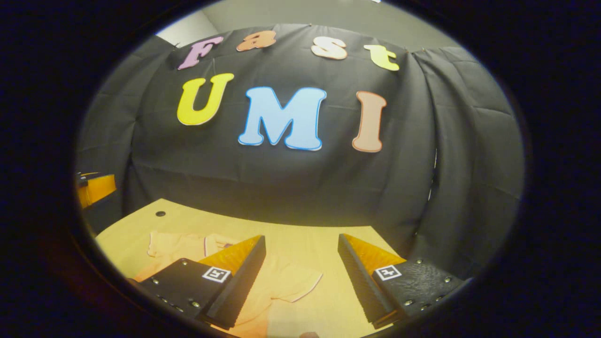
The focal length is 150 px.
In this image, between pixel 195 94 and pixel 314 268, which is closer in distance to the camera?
pixel 314 268

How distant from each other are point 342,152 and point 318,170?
0.437 ft

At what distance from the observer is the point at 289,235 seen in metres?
0.538

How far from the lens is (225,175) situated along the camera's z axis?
61.3 cm

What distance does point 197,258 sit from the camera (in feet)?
0.915

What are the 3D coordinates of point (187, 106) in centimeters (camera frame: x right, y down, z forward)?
(-60.4, -40.1, 54.9)

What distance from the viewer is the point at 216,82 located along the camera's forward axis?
1.782ft

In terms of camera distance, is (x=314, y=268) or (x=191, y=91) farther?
(x=191, y=91)

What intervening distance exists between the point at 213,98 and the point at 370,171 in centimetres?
83.7

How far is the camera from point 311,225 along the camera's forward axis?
658 mm

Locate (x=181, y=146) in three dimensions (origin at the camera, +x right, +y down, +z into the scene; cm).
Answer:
(-61.5, -15.2, 57.9)

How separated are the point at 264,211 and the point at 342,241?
0.565m

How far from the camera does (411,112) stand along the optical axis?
55.1 centimetres

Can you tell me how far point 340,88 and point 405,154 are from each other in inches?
18.17

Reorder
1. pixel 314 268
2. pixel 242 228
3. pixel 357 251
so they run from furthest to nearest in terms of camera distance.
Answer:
pixel 242 228, pixel 314 268, pixel 357 251

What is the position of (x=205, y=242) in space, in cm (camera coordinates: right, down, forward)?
(-30.7, 25.5, 35.9)

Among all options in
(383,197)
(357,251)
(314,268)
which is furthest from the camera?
(383,197)

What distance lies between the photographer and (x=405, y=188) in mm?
597

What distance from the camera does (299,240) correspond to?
20.17 inches

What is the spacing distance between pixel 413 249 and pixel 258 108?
1.050 metres

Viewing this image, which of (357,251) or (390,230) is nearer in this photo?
(357,251)

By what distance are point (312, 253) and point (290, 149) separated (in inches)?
17.88

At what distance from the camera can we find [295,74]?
21.85 inches
